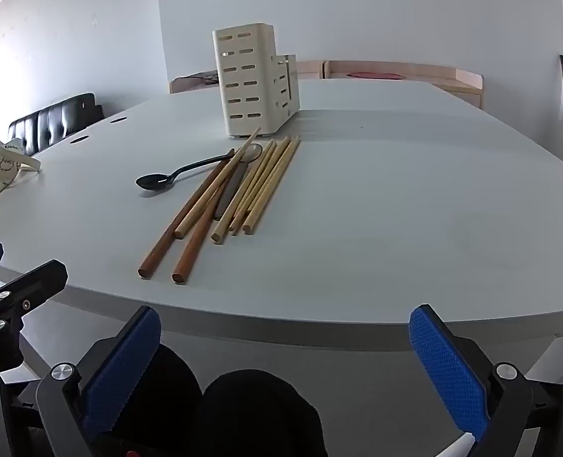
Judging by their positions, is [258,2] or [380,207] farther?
[258,2]

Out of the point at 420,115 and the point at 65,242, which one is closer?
the point at 65,242

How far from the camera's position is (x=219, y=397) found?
11.62 inches

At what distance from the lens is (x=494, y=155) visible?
13.19 inches

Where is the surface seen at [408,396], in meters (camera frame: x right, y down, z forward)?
(0.404, 0.539, 0.819)

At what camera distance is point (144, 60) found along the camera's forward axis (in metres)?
1.92

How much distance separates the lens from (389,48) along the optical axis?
4.782 feet

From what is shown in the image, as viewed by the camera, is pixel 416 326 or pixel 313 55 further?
pixel 313 55

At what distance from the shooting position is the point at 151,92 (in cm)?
205.2

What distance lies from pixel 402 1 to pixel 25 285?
6.307ft

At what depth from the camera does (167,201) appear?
27.7cm

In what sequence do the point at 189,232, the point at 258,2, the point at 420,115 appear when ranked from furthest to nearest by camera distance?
the point at 258,2 → the point at 420,115 → the point at 189,232

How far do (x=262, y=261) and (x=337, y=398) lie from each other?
85.1 centimetres

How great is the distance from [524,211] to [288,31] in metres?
1.73

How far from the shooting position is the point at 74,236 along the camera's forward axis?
23.6 cm

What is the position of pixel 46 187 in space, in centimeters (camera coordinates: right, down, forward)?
(-36.3, -6.2, 37.2)

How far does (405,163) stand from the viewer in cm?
31.5

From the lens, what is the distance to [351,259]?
186mm

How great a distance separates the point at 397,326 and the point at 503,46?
6.658 ft

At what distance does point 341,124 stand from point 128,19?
2295mm

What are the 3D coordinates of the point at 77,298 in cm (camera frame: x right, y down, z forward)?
(-14.4, 5.0, 18.0)

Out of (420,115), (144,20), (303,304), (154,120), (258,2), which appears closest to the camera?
(303,304)

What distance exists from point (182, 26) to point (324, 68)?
1.03 metres
